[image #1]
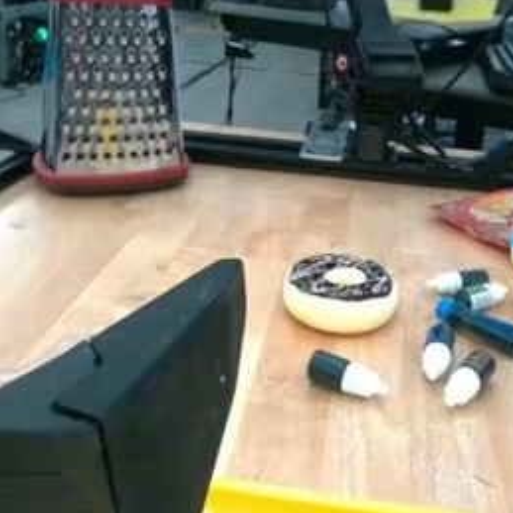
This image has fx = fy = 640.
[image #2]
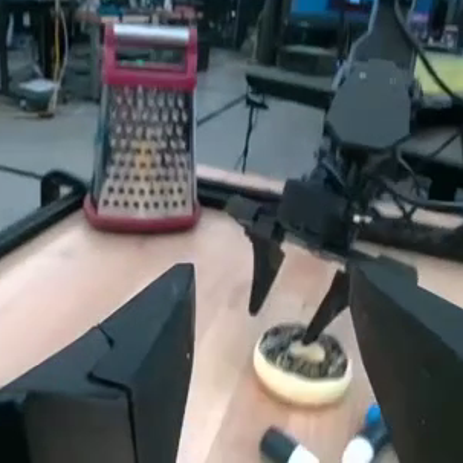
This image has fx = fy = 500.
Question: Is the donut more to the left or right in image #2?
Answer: right

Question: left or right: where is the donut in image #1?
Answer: right

